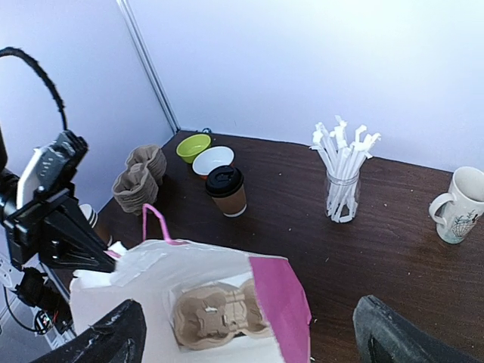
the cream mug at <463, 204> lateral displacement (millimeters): right 370
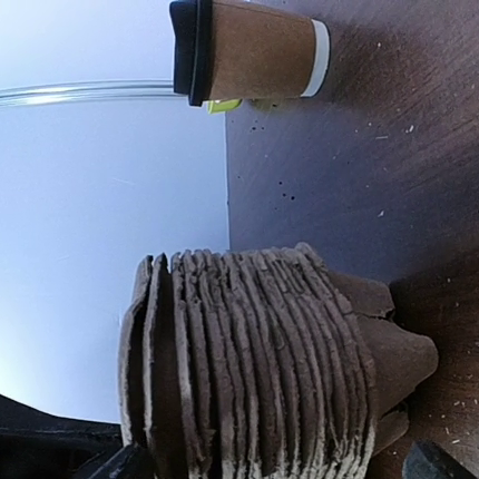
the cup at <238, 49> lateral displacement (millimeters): left 23
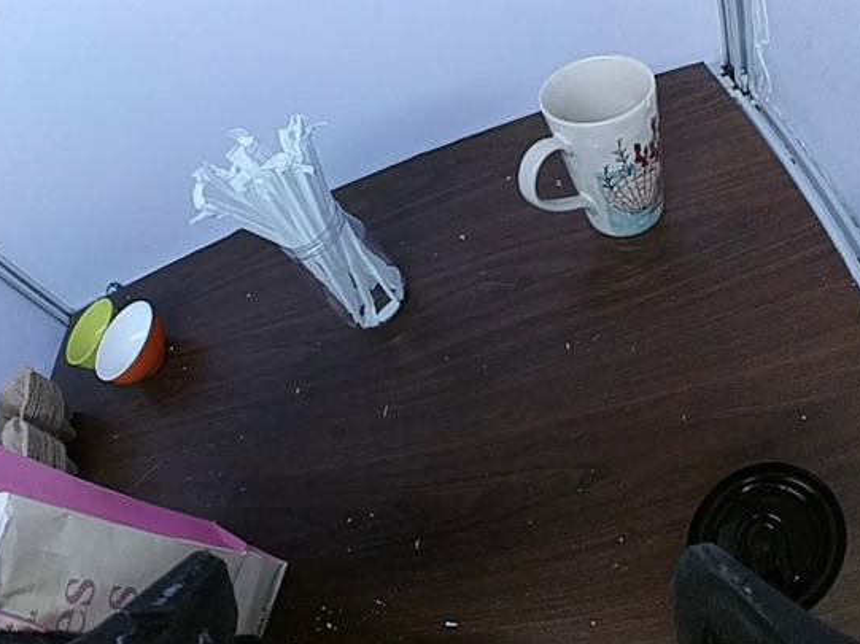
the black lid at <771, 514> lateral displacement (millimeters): right 178
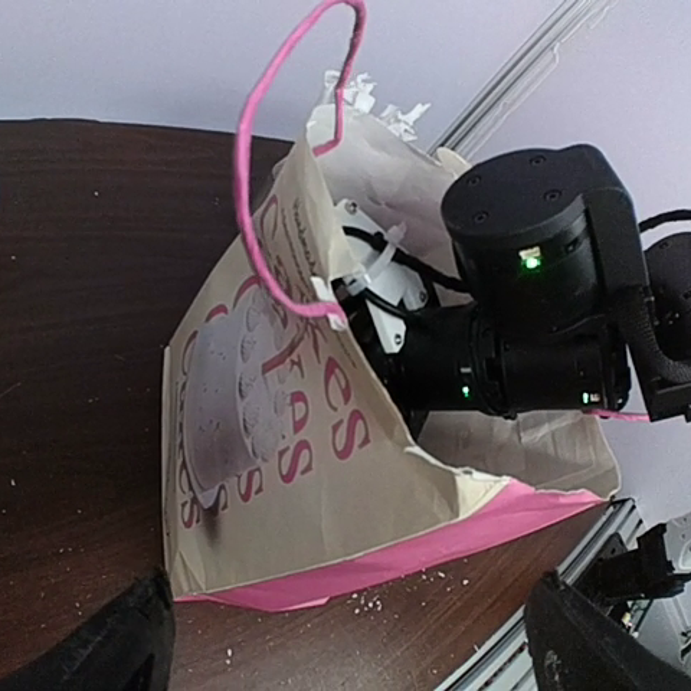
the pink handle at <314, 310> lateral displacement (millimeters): left 13
